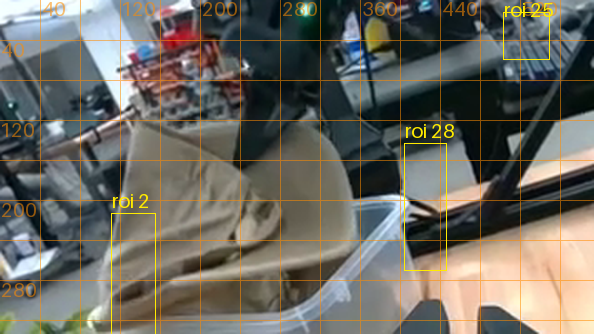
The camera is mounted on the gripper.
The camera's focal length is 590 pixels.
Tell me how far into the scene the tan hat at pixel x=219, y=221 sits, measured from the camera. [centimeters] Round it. It's 50 cm away.
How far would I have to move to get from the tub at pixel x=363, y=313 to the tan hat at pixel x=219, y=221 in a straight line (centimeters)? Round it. I'd say 14 cm.
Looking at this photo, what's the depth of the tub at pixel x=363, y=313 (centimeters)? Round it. 49 cm from the camera.
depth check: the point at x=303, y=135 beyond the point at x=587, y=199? No.
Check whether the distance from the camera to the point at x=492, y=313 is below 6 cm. No.
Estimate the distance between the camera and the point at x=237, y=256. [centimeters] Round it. It's 50 cm away.
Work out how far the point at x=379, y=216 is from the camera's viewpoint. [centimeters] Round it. I'd say 58 cm.
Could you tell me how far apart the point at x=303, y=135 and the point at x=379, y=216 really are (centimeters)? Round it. 13 cm or so.
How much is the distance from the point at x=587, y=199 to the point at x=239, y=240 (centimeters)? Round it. roughly 54 cm
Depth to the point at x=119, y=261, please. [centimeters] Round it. 51 cm or so.
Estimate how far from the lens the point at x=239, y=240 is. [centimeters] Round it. I'd estimate 50 cm.
